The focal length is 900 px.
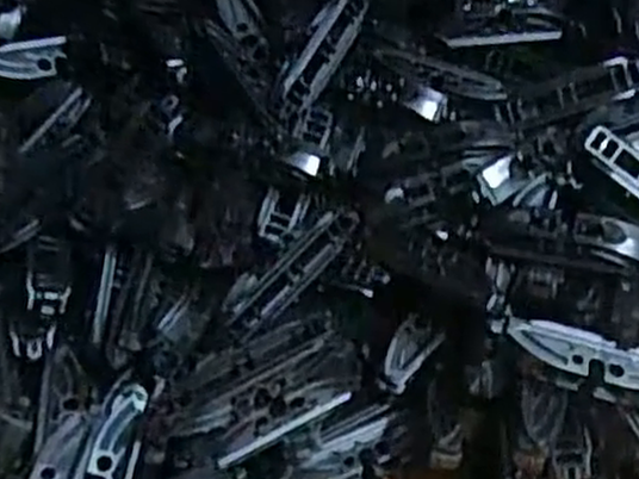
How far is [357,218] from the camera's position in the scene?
1.369 ft

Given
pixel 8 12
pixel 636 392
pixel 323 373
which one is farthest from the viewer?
pixel 8 12

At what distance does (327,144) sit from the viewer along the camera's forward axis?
0.445 meters

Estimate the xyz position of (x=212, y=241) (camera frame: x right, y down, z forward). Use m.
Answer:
(-0.047, 0.001, 0.415)

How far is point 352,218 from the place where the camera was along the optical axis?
0.417m

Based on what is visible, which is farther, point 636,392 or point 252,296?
point 252,296

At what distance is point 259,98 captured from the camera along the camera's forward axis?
449mm

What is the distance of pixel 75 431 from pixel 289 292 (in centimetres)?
10.2

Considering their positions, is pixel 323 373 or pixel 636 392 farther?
pixel 323 373

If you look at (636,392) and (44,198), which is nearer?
(636,392)

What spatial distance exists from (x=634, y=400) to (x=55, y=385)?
248 millimetres

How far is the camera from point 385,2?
482 mm

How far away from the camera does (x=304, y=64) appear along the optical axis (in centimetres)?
44.7

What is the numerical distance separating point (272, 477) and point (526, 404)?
115 millimetres

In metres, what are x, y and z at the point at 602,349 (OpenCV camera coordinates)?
(0.113, 0.044, 0.351)

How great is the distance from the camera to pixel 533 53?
1.523 feet

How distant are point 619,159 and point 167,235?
20.9 centimetres

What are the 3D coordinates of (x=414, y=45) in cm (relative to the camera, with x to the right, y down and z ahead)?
(5.0, -10.2, 46.8)

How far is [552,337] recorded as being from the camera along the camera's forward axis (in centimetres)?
35.5

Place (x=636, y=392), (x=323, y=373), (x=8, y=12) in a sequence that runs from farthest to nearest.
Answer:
1. (x=8, y=12)
2. (x=323, y=373)
3. (x=636, y=392)

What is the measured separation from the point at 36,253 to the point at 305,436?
0.544 ft

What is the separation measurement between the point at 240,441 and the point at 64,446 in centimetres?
6.9

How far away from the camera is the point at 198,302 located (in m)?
0.402
